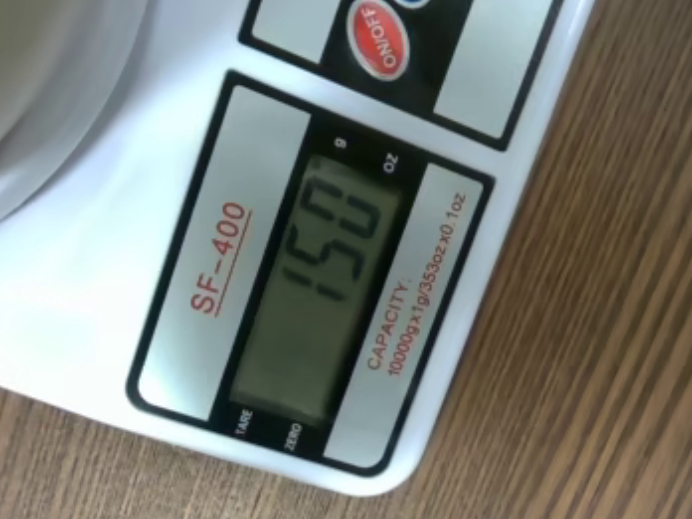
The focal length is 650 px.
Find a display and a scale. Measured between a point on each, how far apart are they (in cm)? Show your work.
Display: at (297, 354), depth ≈ 13.1 cm
Scale: at (221, 291), depth ≈ 12.7 cm
Offset in the image plane ≈ 1.9 cm
Depth offset = 13.1 - 12.7 = 0.4 cm
Total distance = sqrt(offset in the image plane^2 + depth offset^2) = sqrt(1.9^2 + 0.4^2) = 1.9 cm
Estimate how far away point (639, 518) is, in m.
0.160
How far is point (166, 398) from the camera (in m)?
0.129
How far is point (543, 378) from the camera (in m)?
0.154
